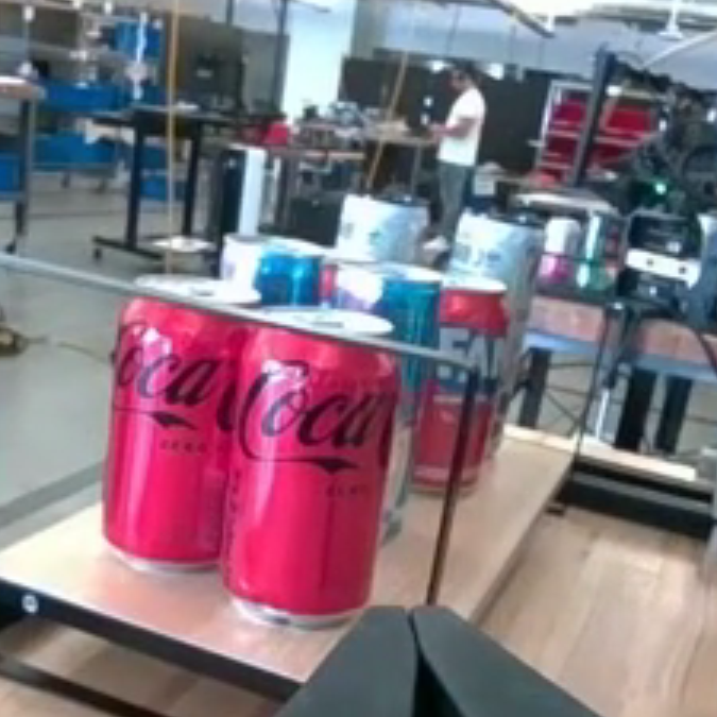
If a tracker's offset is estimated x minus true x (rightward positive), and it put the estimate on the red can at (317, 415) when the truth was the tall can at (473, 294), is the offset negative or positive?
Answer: negative
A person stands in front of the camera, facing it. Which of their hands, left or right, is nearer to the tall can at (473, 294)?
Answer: left
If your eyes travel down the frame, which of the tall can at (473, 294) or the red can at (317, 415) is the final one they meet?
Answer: the red can
